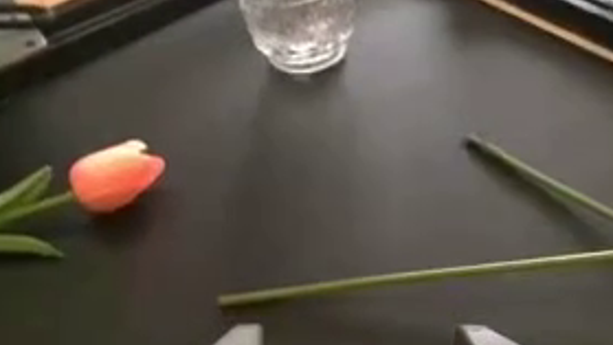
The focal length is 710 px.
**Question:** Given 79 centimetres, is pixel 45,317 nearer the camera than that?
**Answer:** yes

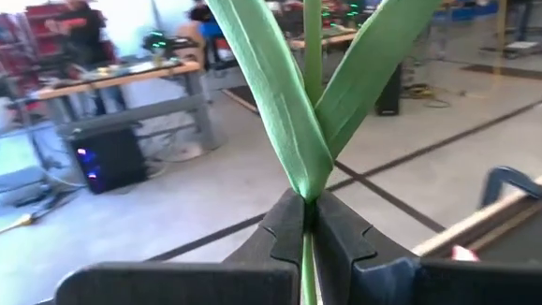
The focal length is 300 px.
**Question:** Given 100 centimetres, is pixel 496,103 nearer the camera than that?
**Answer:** no

